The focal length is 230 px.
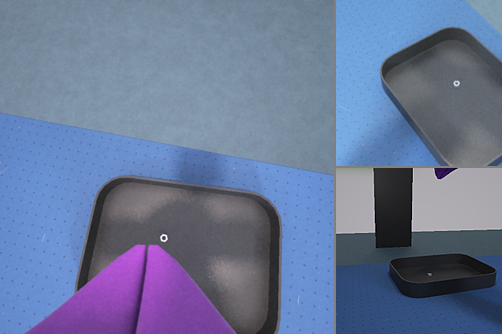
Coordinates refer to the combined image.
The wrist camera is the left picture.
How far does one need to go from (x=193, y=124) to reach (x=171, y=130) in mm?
114

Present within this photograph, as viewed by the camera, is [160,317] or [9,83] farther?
[9,83]

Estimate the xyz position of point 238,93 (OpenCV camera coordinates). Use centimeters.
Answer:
(36.6, -37.6, 119.0)

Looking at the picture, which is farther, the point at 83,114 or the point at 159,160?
the point at 83,114

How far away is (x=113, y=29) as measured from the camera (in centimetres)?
135.4

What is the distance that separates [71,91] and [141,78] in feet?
1.258

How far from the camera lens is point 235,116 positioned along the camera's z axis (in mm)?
1158

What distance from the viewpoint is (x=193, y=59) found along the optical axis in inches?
49.73

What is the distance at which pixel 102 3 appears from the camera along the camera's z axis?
1412 mm

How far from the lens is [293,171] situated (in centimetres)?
35.7

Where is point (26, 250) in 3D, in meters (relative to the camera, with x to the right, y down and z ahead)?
(-0.210, 0.124, 0.350)

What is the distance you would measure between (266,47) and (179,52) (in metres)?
0.471

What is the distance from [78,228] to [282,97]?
46.07 inches

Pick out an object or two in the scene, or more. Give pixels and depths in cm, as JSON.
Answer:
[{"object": "tray", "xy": [199, 239], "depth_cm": 33.6}]

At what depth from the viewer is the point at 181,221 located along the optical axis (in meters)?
0.344

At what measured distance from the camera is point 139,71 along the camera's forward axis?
1.264 m

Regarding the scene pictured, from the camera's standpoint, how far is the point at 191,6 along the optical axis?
4.473 feet
